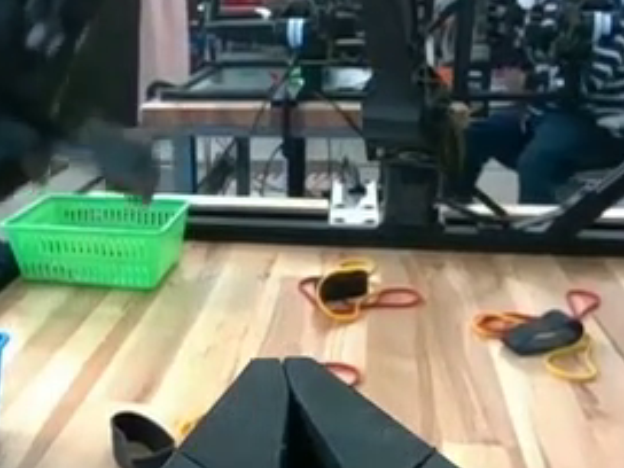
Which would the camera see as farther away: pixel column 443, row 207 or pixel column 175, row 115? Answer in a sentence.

Of pixel column 443, row 207 and pixel column 175, row 115, the one farther from the camera is pixel column 175, row 115.

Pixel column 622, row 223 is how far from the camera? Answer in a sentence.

Along the camera's viewing axis, pixel column 622, row 223 is 78.6 centimetres out.

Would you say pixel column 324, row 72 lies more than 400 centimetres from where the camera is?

no

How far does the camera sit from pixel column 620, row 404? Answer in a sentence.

Relative to the camera, pixel column 620, row 404 sits at a depth of 48.2 centimetres.

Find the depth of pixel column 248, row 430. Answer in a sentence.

Along the camera's viewing axis, pixel column 248, row 430 is 7.8 centimetres out.

